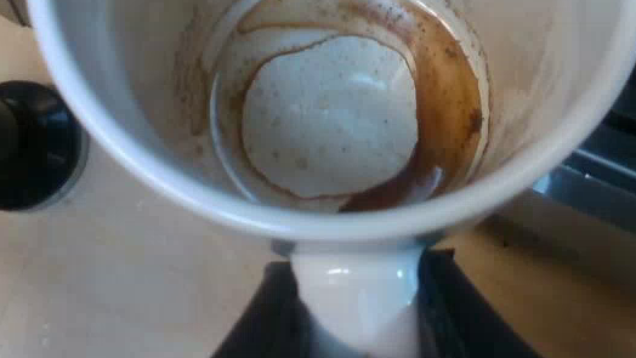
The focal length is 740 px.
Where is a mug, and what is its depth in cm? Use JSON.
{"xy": [327, 117], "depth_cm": 16.0}
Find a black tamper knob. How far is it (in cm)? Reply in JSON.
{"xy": [11, 147], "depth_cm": 26.3}
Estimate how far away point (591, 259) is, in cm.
24.4
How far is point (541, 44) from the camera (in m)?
0.126
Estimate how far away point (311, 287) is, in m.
0.097
